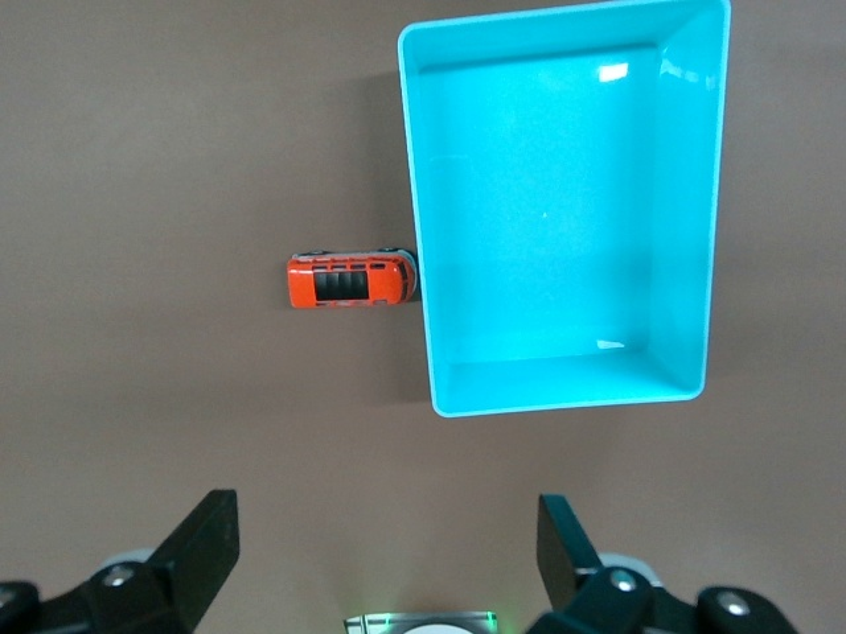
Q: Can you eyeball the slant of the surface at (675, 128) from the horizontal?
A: Roughly 89 degrees
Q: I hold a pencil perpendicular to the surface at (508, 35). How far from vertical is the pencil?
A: Roughly 87 degrees
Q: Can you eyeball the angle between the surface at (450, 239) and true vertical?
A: Roughly 89 degrees
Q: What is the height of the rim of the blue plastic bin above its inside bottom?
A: Roughly 0.111 meters
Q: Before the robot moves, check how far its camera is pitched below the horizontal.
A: Roughly 73 degrees
